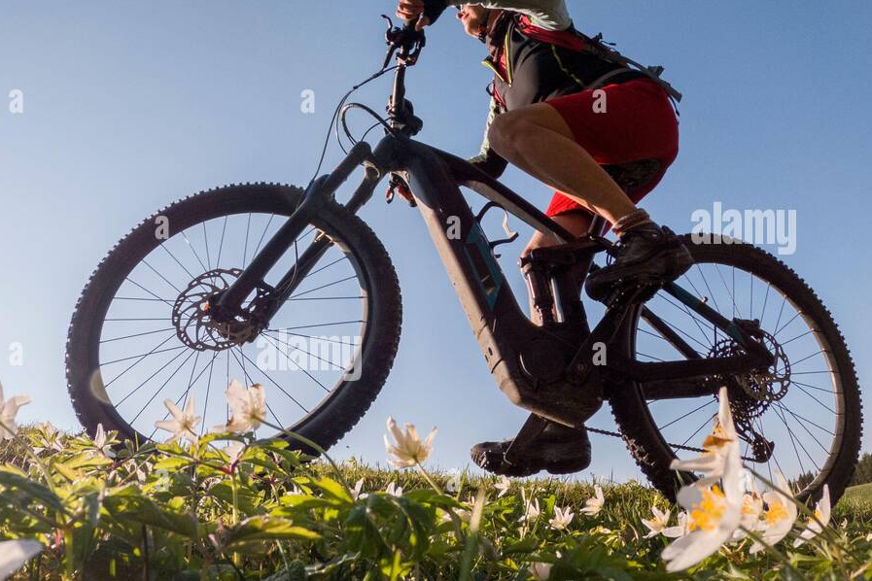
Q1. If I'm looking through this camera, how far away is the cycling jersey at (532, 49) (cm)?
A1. 223.0 centimeters

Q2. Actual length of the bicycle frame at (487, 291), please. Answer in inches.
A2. 46.6 inches

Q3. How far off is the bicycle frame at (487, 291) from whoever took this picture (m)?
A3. 2.187 meters

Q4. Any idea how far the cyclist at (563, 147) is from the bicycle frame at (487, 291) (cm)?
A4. 38.5 centimeters

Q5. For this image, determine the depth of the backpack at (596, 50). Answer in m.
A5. 2.185 meters

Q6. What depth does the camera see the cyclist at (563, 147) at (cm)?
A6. 204.8 centimeters

